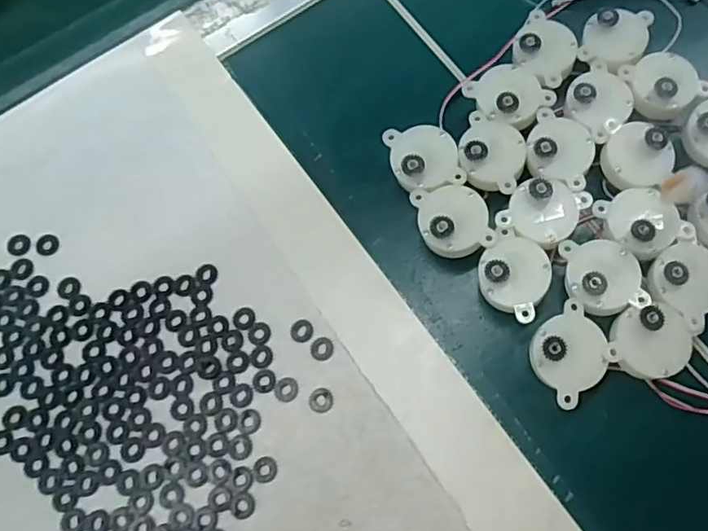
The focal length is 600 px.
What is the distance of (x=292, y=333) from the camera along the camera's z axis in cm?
29.3

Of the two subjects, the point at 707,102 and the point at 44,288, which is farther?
the point at 44,288

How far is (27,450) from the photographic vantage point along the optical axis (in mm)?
300

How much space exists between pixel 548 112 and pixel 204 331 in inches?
7.69

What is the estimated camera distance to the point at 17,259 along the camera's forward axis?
325 millimetres

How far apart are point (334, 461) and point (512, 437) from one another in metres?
0.079

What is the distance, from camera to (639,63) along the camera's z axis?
27.0 centimetres

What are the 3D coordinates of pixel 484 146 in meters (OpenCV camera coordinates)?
(0.061, -0.056, 0.269)

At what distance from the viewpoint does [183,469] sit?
0.938 ft

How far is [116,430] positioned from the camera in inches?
11.64

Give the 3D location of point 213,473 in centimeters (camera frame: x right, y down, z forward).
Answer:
(-5.9, 9.0, 28.3)

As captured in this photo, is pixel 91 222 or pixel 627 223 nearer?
pixel 627 223

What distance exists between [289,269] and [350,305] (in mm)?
35

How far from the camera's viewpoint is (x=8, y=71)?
37.0 cm

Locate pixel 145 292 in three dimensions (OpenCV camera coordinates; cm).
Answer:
(-9.8, 1.2, 31.1)

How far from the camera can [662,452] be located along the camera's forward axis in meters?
0.252

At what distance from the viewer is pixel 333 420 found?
0.918 feet

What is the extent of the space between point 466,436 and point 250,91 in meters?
0.212

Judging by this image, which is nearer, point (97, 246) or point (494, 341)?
point (494, 341)

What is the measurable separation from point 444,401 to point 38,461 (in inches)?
7.14

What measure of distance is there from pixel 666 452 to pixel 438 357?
0.358 ft

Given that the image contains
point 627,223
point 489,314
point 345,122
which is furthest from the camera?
point 345,122

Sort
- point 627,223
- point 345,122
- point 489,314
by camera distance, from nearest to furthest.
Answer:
point 627,223 < point 489,314 < point 345,122
